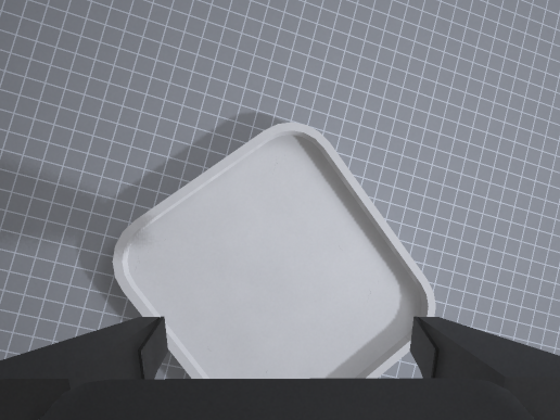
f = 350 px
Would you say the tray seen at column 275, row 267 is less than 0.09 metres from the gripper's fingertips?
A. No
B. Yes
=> B. Yes
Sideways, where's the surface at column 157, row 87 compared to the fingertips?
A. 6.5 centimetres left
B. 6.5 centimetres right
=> A. 6.5 centimetres left
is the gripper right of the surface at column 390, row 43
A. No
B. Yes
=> A. No
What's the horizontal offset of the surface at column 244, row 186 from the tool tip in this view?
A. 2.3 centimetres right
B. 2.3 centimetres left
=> B. 2.3 centimetres left
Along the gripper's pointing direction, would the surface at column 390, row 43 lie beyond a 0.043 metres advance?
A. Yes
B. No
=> A. Yes
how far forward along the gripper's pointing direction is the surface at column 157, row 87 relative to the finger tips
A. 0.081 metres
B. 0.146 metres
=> A. 0.081 metres
